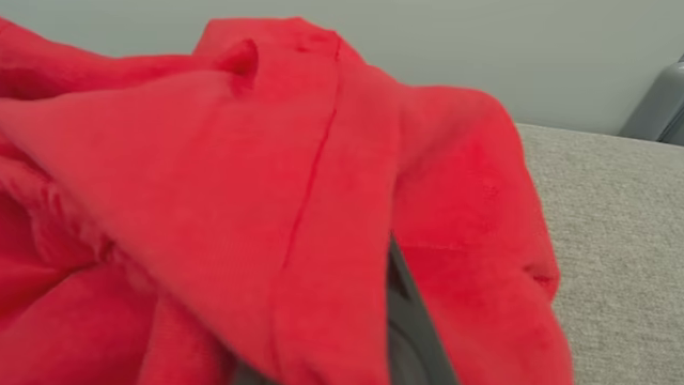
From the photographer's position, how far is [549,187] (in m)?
0.190

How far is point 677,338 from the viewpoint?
157 mm

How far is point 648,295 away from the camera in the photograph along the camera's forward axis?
6.49 inches

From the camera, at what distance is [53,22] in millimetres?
442

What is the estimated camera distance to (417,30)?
472mm
